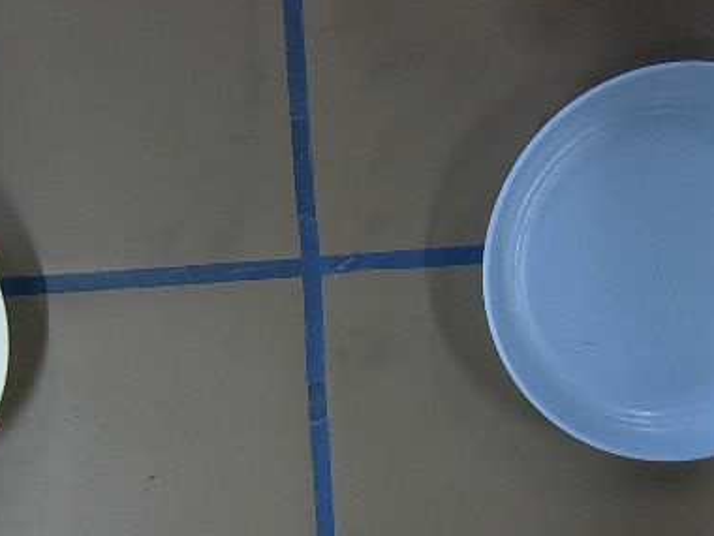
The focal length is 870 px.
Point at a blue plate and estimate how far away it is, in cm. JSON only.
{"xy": [679, 258], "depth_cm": 46.1}
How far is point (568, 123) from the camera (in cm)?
43.8
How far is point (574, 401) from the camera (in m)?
0.467
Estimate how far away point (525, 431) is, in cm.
47.9
